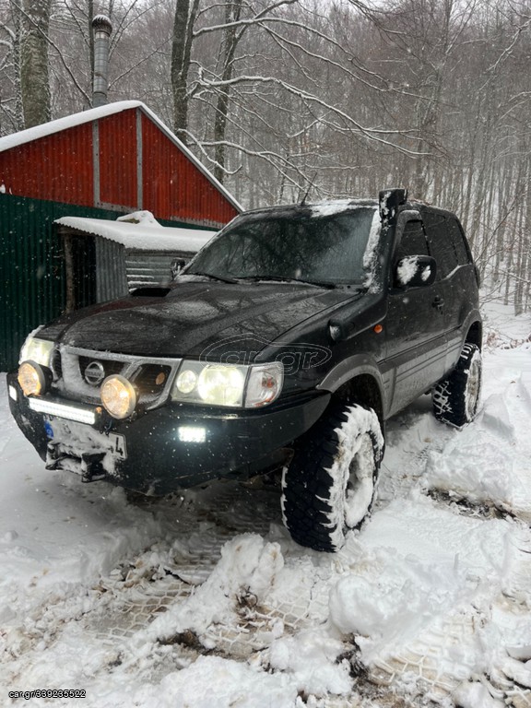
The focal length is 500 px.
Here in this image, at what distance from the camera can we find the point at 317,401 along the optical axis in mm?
2412

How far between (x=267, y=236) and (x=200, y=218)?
8.27m

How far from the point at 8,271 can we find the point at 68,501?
560 cm

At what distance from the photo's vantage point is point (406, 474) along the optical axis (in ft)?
12.3

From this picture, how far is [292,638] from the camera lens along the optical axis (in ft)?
6.76

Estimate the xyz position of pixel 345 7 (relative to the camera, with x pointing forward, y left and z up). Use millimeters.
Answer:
(12617, -1999, 8678)

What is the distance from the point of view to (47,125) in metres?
7.97

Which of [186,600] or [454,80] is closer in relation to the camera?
[186,600]

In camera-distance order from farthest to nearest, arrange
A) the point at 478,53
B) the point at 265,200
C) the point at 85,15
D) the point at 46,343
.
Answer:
the point at 265,200, the point at 478,53, the point at 85,15, the point at 46,343

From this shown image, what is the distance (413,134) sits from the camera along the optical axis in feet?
47.5

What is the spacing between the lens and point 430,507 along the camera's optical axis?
3199 mm

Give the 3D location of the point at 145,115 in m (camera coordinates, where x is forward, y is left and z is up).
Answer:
(9.71, 2.32, 4.60)

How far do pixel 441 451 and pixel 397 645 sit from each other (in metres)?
2.33

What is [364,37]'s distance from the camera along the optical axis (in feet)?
43.2

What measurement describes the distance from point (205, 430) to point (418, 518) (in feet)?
5.29

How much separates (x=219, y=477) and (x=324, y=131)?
16.1m

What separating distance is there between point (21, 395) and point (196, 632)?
1532 millimetres

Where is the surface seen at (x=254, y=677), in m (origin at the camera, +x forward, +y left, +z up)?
(1.87, 0.04, -1.20)

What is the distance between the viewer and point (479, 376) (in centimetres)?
507

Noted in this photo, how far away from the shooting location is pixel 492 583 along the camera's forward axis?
94.0 inches

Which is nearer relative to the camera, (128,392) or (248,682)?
(248,682)

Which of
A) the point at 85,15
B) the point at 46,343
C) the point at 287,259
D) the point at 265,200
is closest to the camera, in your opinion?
the point at 46,343

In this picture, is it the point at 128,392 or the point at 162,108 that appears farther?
the point at 162,108
